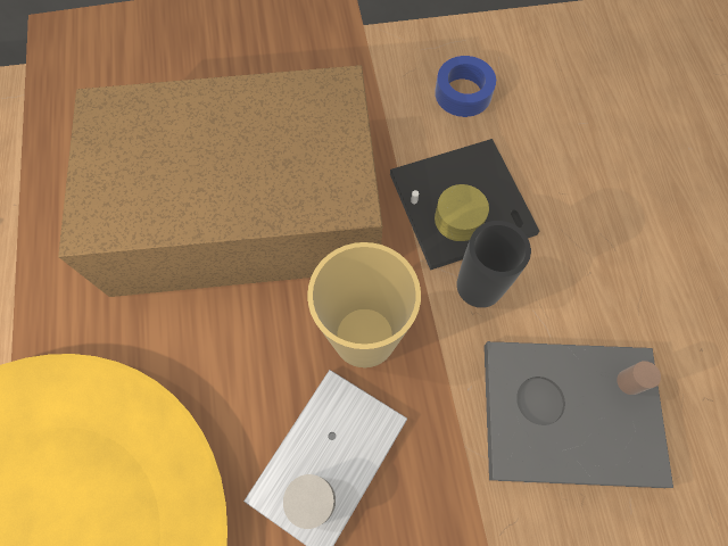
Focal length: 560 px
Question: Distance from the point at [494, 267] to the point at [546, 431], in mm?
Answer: 122 mm.

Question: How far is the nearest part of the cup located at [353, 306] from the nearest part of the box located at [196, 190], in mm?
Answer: 19 mm.

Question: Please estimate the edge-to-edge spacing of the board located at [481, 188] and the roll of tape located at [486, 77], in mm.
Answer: 31 mm.

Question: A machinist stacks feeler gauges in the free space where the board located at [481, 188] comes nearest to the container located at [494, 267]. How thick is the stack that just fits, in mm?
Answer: 6 mm.

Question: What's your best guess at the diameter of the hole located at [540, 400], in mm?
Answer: 33 mm.

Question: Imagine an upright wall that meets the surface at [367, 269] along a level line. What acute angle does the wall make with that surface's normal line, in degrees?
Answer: 84°.

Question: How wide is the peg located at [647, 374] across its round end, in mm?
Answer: 18 mm.

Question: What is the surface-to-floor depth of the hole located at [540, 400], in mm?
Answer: 5 mm.

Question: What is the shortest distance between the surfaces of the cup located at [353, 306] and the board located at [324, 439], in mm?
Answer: 11 mm.

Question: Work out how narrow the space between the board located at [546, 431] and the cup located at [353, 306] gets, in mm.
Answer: 63 mm.

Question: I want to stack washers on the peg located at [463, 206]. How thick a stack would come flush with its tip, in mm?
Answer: 20 mm.

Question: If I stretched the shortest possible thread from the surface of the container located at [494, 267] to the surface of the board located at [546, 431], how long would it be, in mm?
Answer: 28 mm.

